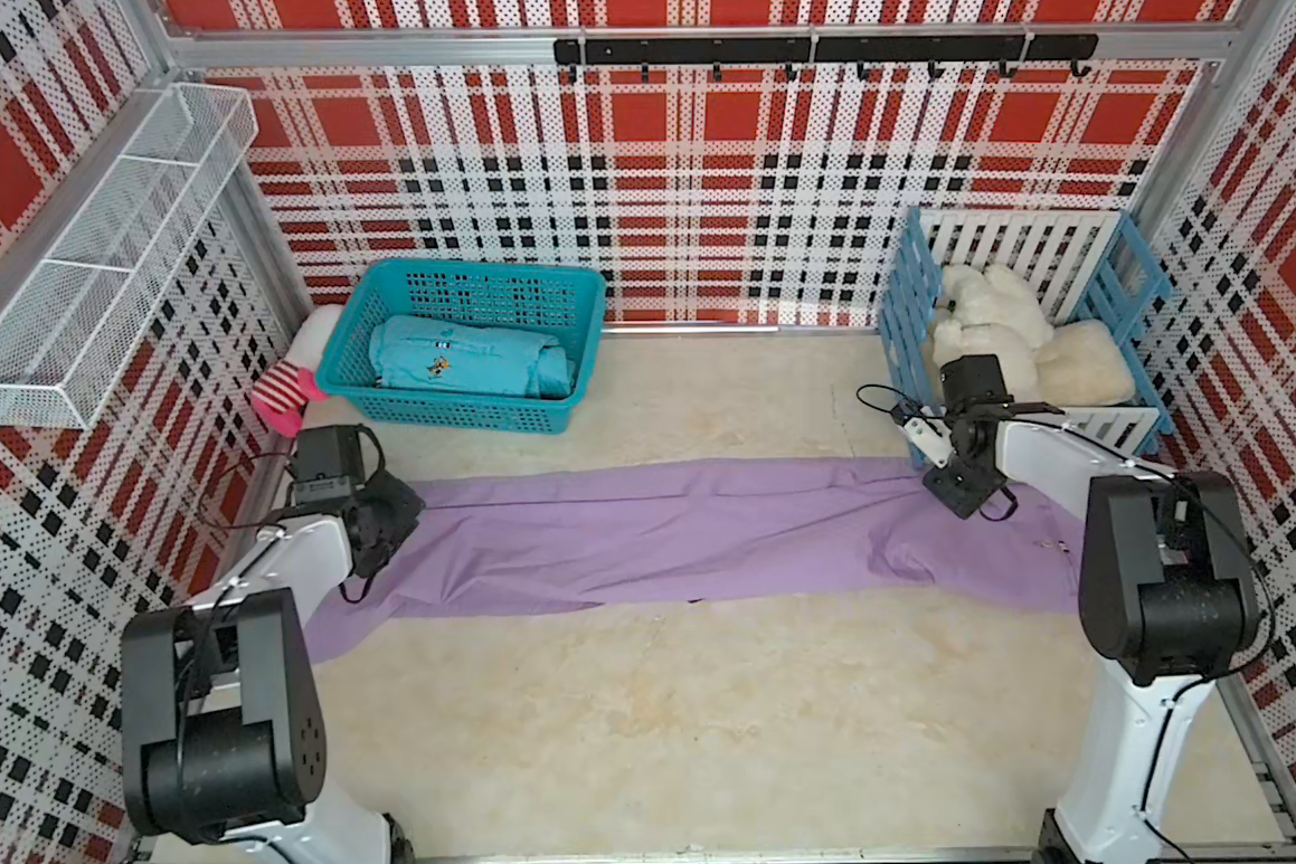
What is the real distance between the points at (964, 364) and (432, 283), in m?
0.758
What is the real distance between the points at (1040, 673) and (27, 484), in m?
1.032
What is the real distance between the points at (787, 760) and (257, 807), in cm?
54.8
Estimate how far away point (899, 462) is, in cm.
107.6
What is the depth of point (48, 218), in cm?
74.5
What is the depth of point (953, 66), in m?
0.962
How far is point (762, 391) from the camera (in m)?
1.172
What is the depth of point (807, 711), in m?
0.883
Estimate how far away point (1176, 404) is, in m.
1.062
